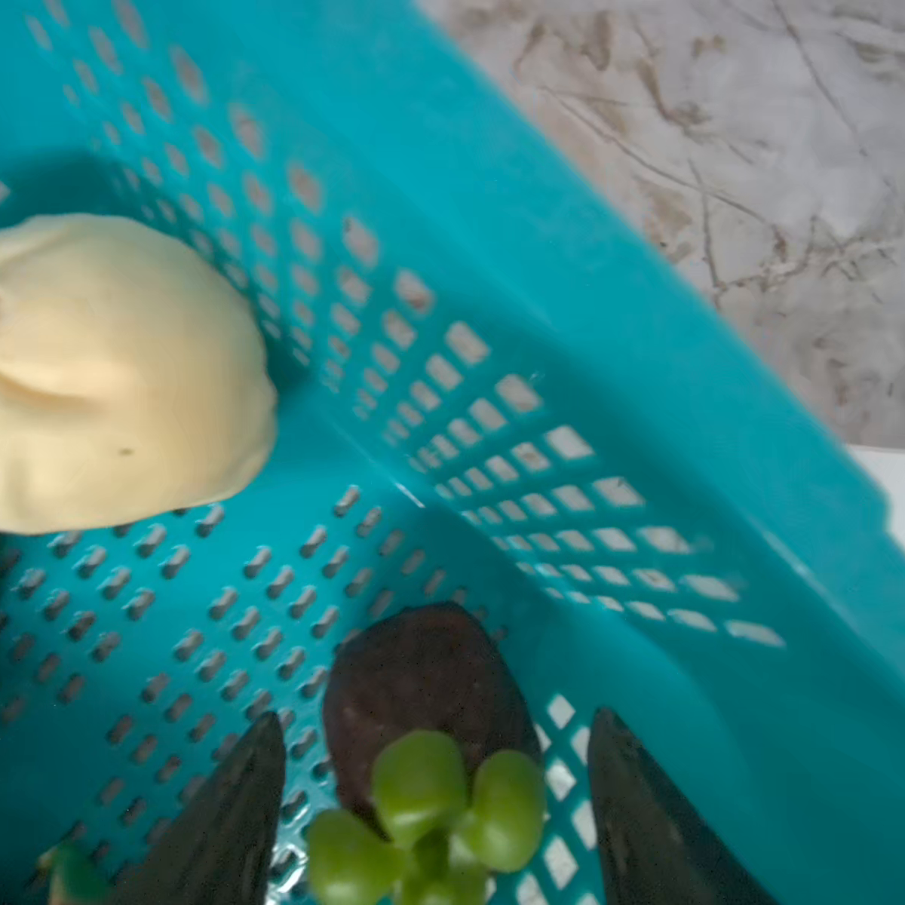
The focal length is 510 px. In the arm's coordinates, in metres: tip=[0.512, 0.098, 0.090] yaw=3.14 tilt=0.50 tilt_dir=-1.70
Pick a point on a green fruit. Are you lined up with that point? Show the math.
Green fruit: at (421, 786)
Spot straight below the gripper: (426, 692)
Gap right in the picture ≈ -0.002 m
Gap up in the picture ≈ -0.011 m
Picture right, in the arm's axes = (cos(yaw), sin(yaw)) = (cos(3.14), sin(3.14)) = (-1.000, 0.002)
Picture up, in the arm's axes = (-sin(yaw), cos(yaw)) = (-0.002, -1.000)
Move = gap right * picture right + gap up * picture up = -0.002 * (-1.000, 0.002) + (-0.011) * (-0.002, -1.000) = (0.002, 0.011) m
Goal = tip + move = (0.512, 0.098) + (0.002, 0.011) = (0.514, 0.109) m
Length of the move = sqrt(0.002^2 + 0.011^2) = 0.011 m
Lined up (within 0.02 m)? 0.011 < 0.02, so yes
